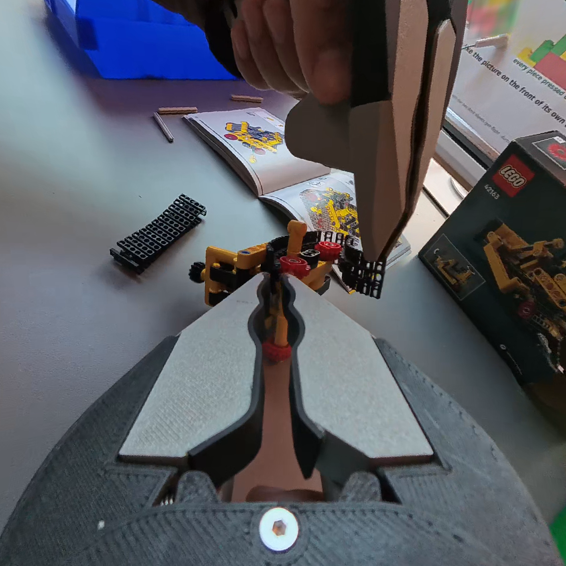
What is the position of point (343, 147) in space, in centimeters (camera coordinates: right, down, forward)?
(2.5, -5.7, 14.3)

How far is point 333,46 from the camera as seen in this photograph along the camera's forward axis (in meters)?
0.126

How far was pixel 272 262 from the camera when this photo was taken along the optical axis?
153 mm

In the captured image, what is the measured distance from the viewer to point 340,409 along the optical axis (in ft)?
0.237

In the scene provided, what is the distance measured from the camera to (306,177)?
1.082 feet

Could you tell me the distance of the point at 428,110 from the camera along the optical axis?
141 mm

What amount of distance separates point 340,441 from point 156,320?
0.160m

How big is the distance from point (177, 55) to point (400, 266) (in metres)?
0.307

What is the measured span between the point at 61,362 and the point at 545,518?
30.4cm

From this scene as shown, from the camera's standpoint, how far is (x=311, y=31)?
0.127 m

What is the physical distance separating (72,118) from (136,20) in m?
0.105

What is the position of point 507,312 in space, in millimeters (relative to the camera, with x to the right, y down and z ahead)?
(174, 25, 253)

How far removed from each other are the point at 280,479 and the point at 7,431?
132 millimetres

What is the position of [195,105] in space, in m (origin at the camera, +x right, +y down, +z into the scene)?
(-0.092, -0.183, 0.352)

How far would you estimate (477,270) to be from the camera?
0.265 meters

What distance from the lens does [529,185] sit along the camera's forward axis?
0.706 feet

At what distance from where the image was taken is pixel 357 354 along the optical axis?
0.291 feet

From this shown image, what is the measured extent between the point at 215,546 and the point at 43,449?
14.5 cm
